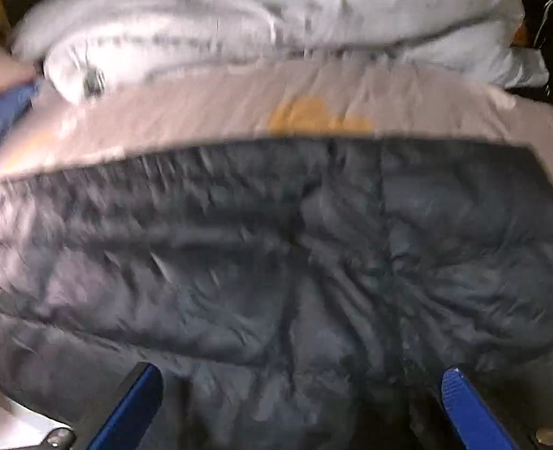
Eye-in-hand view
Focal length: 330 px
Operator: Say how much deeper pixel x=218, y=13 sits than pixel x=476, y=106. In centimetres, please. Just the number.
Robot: 13.8
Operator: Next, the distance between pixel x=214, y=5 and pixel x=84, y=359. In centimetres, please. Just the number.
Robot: 65.5
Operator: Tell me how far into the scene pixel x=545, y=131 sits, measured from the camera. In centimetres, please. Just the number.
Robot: 34.6
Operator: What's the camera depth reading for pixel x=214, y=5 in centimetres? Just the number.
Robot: 55.2
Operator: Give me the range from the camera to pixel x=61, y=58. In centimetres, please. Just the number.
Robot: 59.9
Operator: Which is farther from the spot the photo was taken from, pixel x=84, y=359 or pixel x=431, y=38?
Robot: pixel x=431, y=38
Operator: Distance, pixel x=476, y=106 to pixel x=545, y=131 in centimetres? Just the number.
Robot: 11.2
